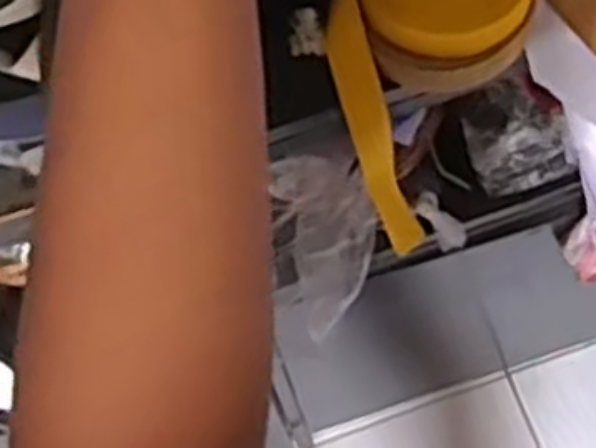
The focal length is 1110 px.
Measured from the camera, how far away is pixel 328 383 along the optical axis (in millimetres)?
1506

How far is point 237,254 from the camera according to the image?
28.9 centimetres

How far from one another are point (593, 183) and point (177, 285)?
474 mm

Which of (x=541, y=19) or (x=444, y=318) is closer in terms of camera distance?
(x=541, y=19)

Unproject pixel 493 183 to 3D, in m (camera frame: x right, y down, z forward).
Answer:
(0.156, -0.033, 0.879)

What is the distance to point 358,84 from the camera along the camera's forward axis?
0.635 meters

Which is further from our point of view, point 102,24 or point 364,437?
point 364,437

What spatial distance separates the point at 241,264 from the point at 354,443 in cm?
122.3

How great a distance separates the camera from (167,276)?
27.8 centimetres

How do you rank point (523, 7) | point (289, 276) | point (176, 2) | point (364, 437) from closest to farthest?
point (176, 2) → point (523, 7) → point (289, 276) → point (364, 437)

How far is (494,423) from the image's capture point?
1.487m

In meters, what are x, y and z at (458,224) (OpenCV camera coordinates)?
(0.124, 0.001, 0.852)

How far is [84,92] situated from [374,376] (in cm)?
127.1

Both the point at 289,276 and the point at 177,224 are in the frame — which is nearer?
the point at 177,224

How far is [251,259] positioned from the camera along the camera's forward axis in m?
0.294

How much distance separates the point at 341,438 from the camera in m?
1.481

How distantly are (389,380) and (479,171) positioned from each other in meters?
0.709

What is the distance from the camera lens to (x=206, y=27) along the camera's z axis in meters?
0.269

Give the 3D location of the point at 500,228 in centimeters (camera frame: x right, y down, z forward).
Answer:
(15.8, 0.3, 85.8)

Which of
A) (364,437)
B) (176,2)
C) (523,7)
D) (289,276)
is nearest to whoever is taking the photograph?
(176,2)

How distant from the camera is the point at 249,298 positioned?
294mm

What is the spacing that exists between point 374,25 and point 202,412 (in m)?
0.369

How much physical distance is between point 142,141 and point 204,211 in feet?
0.077
